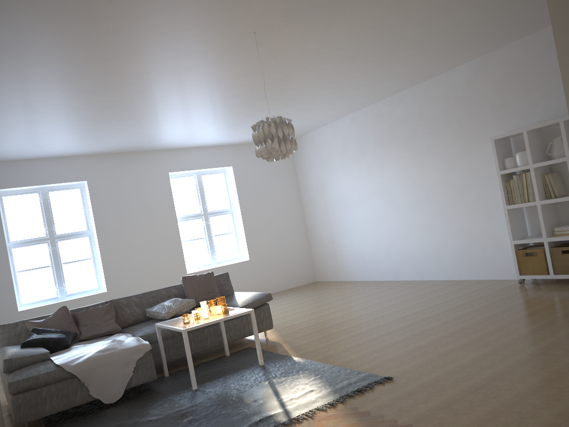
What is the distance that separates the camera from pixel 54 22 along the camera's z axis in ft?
10.7

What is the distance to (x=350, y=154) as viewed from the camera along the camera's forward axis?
27.1 ft

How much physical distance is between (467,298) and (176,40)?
4072mm

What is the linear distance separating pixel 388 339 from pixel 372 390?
123 centimetres

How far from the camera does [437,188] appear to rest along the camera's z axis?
22.6 feet

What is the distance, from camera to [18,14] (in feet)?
10.1

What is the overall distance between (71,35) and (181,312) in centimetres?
288

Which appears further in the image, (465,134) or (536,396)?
(465,134)

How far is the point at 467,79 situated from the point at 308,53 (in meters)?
2.56

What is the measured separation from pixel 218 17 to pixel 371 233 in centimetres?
517

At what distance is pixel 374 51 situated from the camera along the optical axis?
5105 millimetres

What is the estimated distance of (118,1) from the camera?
315 centimetres

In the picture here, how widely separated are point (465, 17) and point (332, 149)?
416 cm

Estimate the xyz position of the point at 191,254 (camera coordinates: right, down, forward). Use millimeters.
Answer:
(-1604, 573, 8543)

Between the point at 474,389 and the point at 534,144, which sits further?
the point at 534,144

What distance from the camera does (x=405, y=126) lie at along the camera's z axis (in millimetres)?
7199

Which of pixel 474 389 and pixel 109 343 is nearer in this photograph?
pixel 474 389

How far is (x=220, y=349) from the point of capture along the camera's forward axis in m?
5.31

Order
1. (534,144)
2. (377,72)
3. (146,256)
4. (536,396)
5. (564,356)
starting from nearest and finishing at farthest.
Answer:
(536,396) → (564,356) → (534,144) → (377,72) → (146,256)

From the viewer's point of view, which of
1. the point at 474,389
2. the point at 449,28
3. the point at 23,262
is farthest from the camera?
the point at 23,262

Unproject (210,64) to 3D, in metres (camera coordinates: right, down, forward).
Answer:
(-0.69, -1.46, 4.59)

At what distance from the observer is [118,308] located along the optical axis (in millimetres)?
5331

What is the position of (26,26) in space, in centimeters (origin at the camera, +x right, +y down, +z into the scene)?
(-170, -128, 326)
